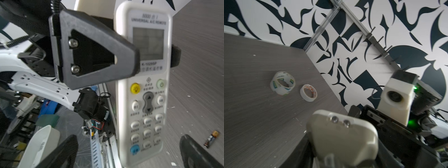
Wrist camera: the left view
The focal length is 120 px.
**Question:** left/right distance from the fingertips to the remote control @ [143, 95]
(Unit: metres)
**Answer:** Right: 0.012 metres.

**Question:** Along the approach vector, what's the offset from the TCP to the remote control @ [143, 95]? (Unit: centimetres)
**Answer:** 1.3 centimetres.

